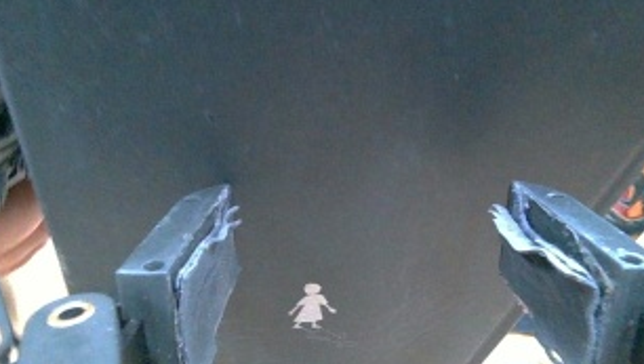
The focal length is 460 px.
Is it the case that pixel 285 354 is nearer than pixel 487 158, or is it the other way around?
pixel 487 158

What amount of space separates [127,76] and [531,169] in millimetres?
96

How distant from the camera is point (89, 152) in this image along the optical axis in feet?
0.339

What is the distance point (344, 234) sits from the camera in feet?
0.416

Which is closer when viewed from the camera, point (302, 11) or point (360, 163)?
point (302, 11)

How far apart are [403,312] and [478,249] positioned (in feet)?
0.116

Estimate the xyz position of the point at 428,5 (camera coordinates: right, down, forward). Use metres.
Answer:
(0.021, -0.034, 0.088)

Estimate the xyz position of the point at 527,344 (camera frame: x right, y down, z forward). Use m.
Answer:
(0.124, 0.098, 0.272)

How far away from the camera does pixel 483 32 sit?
3.62 inches

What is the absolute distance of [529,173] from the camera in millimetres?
110

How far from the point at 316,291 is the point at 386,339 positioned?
4.1 cm

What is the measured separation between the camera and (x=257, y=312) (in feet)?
0.479

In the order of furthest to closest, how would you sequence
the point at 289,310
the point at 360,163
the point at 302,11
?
1. the point at 289,310
2. the point at 360,163
3. the point at 302,11

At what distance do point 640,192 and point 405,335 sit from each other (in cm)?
14.7

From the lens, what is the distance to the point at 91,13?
0.276 ft

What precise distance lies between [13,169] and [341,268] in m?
0.115

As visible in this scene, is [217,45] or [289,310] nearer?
[217,45]

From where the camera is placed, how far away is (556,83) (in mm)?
101

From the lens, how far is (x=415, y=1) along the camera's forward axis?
0.087 meters

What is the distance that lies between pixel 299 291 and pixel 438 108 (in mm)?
71

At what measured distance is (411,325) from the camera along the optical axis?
0.520ft

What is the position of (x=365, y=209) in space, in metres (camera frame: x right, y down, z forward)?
(0.011, 0.007, 0.121)

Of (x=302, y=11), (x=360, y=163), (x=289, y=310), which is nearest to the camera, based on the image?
(x=302, y=11)
